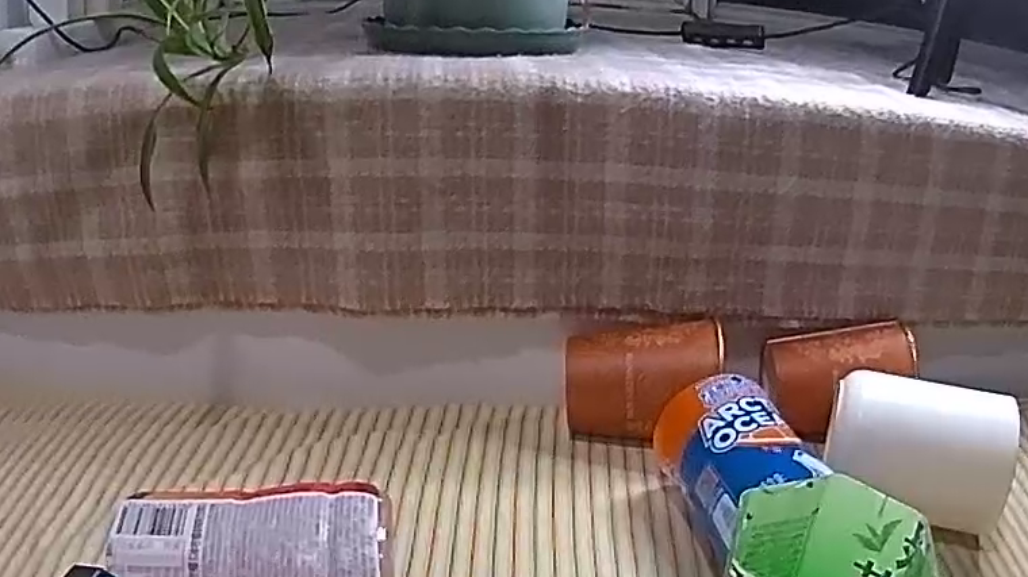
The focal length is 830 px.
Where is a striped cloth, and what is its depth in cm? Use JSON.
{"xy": [626, 176], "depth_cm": 43.3}
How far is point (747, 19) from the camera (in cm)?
107.2
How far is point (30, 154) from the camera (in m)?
0.418
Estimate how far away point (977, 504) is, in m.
0.351
